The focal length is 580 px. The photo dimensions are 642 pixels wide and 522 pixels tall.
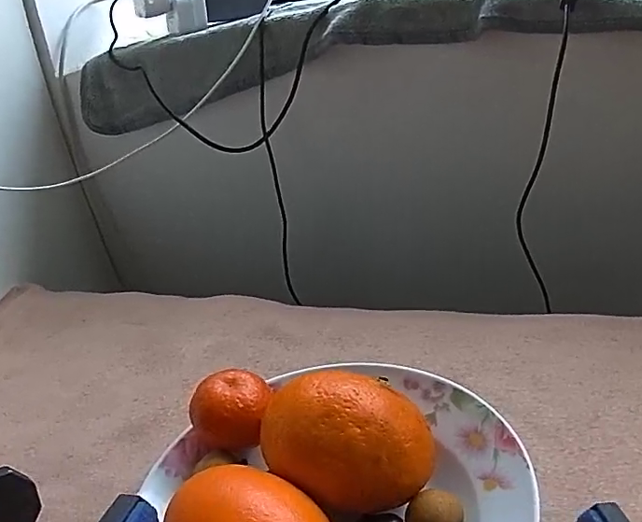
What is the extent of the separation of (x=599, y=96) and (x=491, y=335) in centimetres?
20.8

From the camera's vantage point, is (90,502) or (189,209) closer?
(90,502)

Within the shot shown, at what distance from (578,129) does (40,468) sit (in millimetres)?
446

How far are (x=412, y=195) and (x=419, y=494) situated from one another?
306mm

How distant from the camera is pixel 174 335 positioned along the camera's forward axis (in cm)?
40.3

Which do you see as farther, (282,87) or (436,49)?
(282,87)

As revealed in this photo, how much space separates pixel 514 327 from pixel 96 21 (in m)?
0.58

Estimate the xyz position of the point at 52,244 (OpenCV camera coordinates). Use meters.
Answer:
(-0.303, -0.027, 0.603)

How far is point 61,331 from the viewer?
0.45 m

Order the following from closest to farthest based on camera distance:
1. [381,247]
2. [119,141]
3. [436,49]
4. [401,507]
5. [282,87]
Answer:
[401,507]
[436,49]
[282,87]
[381,247]
[119,141]

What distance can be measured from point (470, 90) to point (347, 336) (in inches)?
8.45

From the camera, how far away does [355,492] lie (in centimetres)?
20.5

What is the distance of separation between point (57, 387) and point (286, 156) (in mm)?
274

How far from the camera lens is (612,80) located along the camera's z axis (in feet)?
1.24

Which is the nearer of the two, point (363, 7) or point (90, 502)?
point (90, 502)

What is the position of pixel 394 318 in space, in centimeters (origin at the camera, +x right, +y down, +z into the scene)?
(4.8, 3.8, 37.4)

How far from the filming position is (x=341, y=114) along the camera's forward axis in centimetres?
47.2

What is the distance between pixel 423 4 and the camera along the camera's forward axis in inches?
16.25

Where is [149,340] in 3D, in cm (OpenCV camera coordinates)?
(-12.6, 5.5, 40.7)

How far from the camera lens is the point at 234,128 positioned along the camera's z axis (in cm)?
51.7

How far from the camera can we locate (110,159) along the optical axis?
1.972 feet

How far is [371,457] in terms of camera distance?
0.20 meters

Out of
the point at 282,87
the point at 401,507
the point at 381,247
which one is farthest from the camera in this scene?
the point at 381,247
